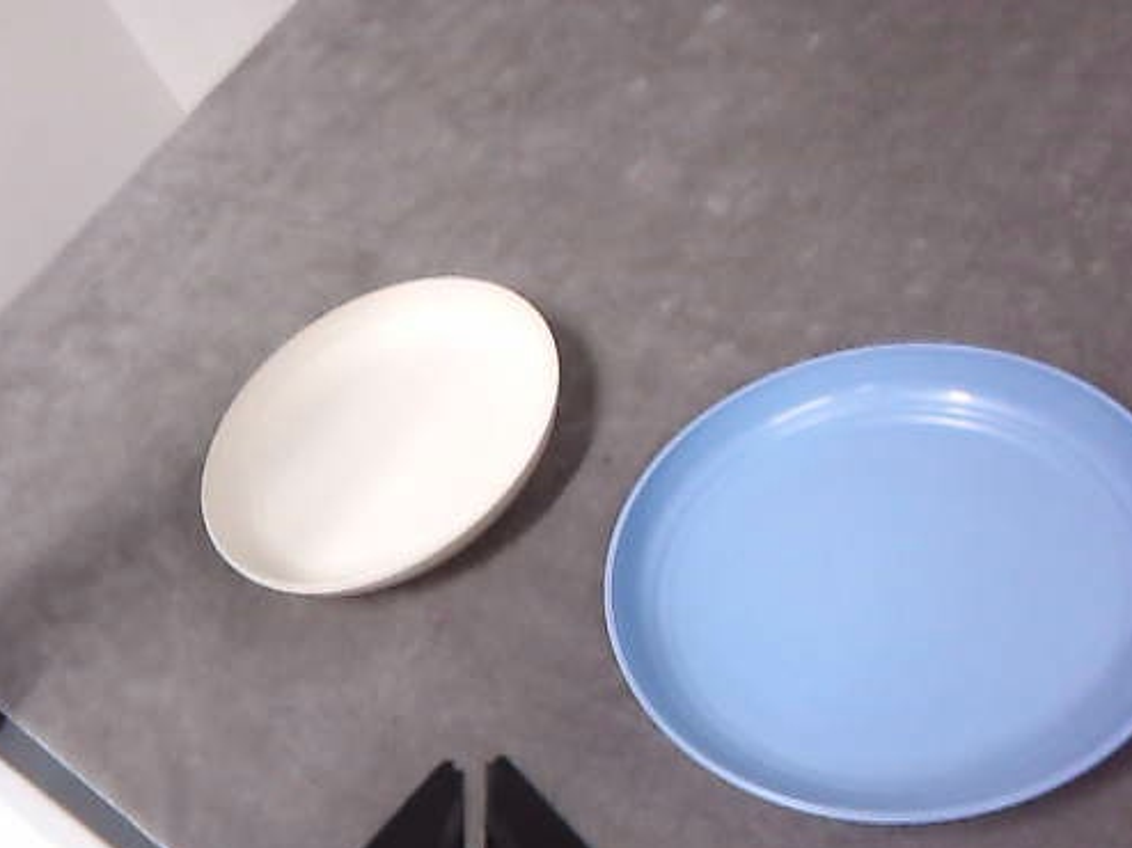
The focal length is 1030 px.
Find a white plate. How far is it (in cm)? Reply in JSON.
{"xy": [386, 434], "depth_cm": 54.2}
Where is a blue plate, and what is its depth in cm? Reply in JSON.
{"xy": [897, 576], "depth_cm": 38.5}
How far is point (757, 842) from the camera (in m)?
0.361
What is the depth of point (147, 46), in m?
1.397
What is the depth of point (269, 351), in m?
0.630
